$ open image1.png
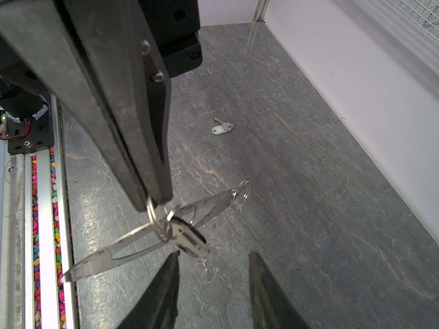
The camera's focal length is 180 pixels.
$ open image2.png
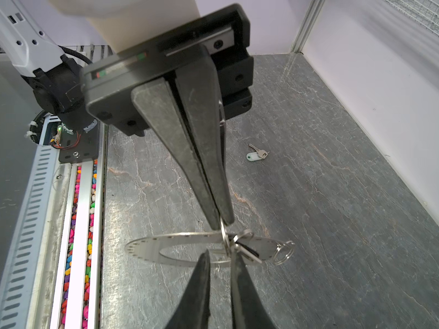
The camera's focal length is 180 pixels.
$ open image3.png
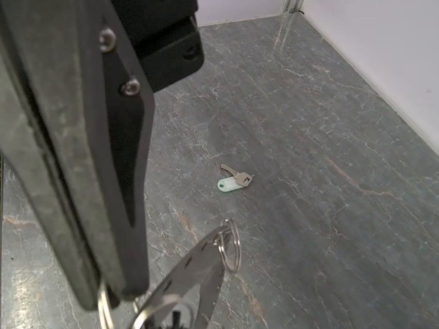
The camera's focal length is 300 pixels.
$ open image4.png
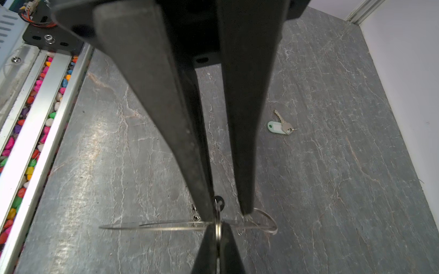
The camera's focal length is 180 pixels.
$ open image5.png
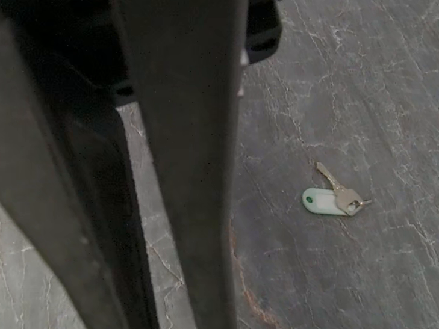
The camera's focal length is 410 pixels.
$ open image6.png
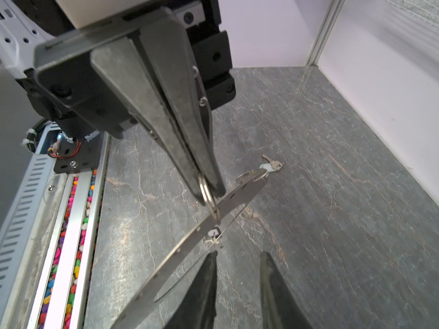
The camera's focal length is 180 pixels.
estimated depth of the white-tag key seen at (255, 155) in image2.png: 46.0 cm.
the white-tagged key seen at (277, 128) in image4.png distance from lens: 35.0 cm.
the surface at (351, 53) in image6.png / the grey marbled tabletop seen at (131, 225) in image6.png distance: 78.8 cm.
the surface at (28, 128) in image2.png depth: 41.4 cm.
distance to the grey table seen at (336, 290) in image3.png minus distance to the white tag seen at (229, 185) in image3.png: -6.2 cm.
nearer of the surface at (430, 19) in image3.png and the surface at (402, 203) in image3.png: The surface at (402, 203) in image3.png.
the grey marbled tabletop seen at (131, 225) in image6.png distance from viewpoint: 34.1 cm.
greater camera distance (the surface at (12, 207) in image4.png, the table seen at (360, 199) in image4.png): The table seen at (360, 199) in image4.png.
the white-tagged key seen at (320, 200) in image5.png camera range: 36.0 cm.
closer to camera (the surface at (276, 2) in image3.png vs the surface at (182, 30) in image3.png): The surface at (182, 30) in image3.png.
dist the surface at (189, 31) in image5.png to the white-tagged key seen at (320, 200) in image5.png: 31.2 cm.
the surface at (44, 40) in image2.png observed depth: 28.4 cm.
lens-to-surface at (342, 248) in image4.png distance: 30.9 cm.
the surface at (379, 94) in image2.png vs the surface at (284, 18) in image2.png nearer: The surface at (379, 94) in image2.png.
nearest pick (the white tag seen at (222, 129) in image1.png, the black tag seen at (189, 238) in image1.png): The black tag.
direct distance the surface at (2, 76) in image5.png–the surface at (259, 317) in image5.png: 26.7 cm.
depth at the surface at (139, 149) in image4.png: 26.1 cm.
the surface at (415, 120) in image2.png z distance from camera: 46.4 cm.
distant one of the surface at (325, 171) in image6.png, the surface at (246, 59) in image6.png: The surface at (246, 59) in image6.png.
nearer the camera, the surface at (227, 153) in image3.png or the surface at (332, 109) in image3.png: The surface at (227, 153) in image3.png.
